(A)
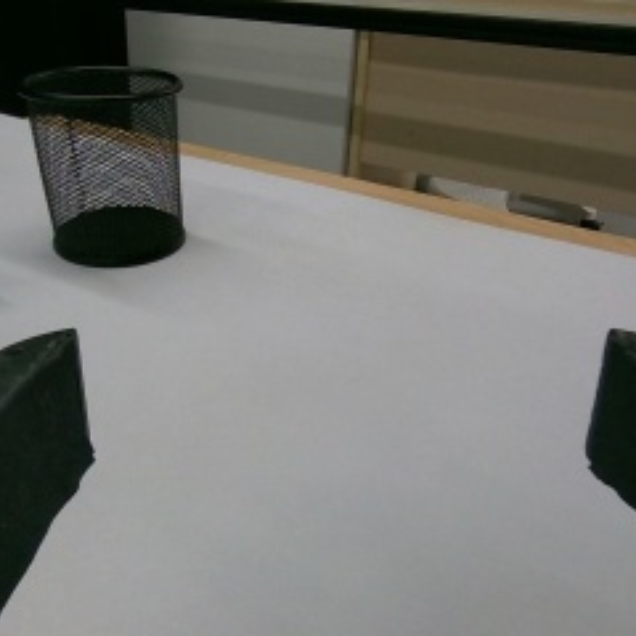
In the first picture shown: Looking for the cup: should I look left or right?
left
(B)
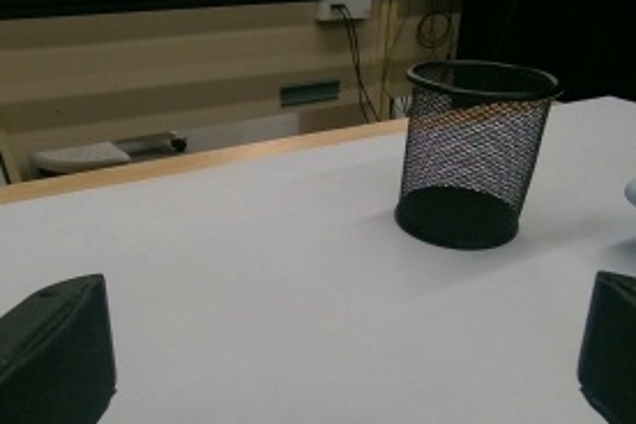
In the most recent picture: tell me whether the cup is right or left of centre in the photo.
right
